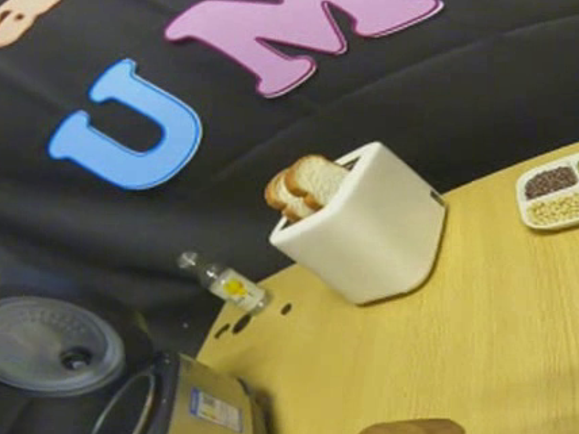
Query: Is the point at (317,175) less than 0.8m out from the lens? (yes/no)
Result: Yes.
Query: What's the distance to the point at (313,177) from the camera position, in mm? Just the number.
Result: 450
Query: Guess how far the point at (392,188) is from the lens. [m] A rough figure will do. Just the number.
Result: 0.44
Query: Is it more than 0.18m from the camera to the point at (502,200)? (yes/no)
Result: Yes.
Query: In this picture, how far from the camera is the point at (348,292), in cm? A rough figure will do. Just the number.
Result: 47
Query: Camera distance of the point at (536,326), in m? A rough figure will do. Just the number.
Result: 0.27
